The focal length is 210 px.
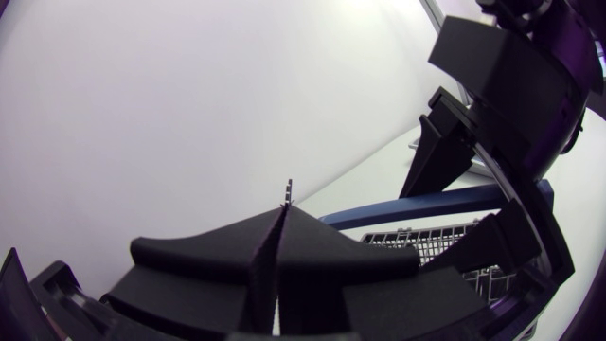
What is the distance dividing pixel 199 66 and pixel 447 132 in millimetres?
735

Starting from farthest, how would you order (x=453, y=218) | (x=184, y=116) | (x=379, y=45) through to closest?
(x=379, y=45) → (x=184, y=116) → (x=453, y=218)

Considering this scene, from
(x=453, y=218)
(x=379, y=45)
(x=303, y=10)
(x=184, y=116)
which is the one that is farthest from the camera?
(x=379, y=45)

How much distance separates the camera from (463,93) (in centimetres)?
72.6

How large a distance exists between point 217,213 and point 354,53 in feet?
2.687

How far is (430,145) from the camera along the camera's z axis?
0.388 feet

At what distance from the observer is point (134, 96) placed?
0.579 metres

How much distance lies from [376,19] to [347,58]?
309 millimetres

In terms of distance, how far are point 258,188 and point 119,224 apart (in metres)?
0.579

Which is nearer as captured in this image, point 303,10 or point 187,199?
point 187,199

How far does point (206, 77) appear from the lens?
0.651 m

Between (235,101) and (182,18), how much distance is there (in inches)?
15.78

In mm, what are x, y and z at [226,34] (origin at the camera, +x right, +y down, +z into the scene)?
(-240, -428, 654)

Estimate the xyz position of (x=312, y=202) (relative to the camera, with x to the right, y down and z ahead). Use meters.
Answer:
(0.063, 0.161, 0.710)

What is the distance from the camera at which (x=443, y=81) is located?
3.142 feet

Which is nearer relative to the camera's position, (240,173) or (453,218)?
(453,218)

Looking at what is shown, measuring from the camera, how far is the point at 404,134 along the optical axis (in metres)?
0.848

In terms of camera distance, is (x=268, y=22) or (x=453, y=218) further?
(x=268, y=22)

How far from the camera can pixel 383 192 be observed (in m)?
0.545

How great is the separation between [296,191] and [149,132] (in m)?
0.570

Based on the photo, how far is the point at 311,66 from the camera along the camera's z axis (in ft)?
2.467

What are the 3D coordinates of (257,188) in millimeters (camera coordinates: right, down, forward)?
(-128, 119, 731)

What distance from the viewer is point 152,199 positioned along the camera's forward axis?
626 millimetres
